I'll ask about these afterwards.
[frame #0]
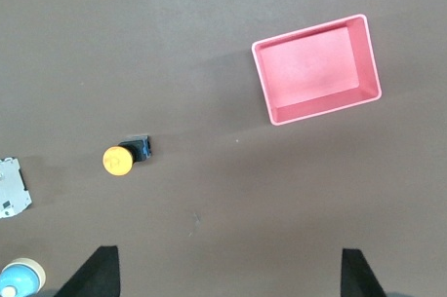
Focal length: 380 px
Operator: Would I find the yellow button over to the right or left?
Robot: left
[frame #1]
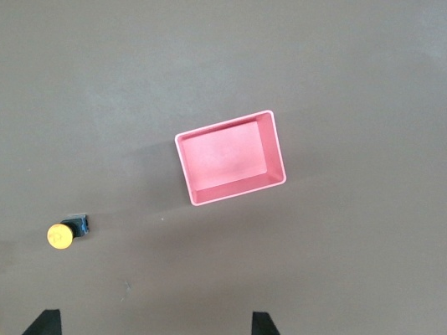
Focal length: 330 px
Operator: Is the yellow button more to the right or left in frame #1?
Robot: left
